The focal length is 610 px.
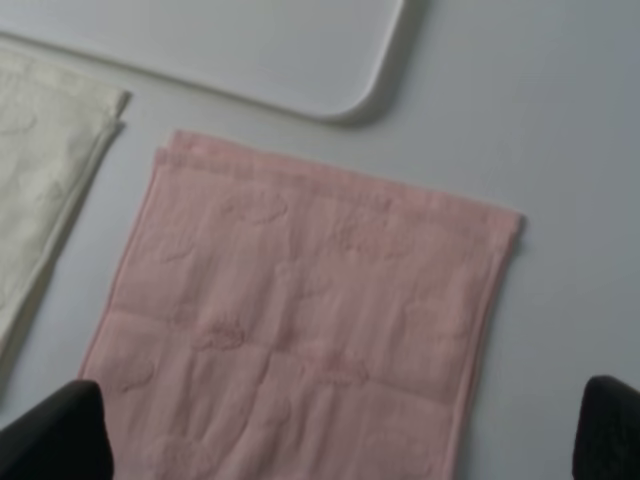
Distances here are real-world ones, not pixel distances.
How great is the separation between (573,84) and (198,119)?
10.29 inches

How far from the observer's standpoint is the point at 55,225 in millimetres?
430

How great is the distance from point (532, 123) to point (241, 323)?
23.6 centimetres

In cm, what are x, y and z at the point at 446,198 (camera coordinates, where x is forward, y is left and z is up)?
(40.8, -8.4, 3.0)

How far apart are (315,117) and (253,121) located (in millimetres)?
45

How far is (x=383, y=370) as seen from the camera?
15.17 inches

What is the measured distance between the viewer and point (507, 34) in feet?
1.413

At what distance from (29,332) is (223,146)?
18.3 cm

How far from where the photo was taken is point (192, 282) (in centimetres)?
41.2

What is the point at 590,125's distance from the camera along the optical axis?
408 millimetres

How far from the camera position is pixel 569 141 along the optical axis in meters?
0.407

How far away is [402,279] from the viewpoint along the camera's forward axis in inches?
15.68

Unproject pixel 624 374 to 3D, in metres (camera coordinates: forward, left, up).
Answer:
(0.372, -0.183, -0.080)

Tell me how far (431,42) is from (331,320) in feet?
0.692

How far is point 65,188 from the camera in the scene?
0.435 m

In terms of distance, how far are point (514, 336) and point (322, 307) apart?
0.122 meters

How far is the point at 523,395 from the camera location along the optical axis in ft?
1.230

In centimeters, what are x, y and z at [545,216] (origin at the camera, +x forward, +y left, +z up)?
(39.7, -14.5, 1.7)
